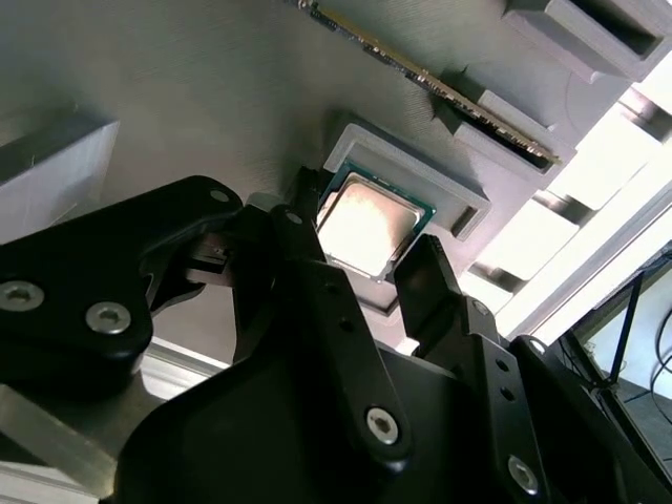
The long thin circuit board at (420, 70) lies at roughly 10.9cm from the camera.
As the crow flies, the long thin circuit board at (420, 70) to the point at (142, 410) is 10.0cm.
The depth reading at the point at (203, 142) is 14.5cm.
